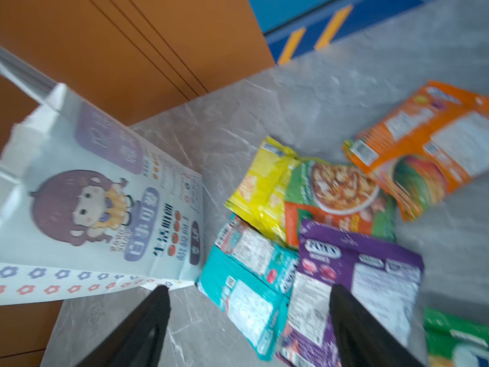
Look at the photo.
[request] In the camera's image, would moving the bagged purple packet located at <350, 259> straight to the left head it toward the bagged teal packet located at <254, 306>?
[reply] yes
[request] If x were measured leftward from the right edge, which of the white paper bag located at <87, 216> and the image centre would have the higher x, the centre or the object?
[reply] the object
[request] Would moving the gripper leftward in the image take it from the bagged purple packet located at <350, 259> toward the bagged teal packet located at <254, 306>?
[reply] yes
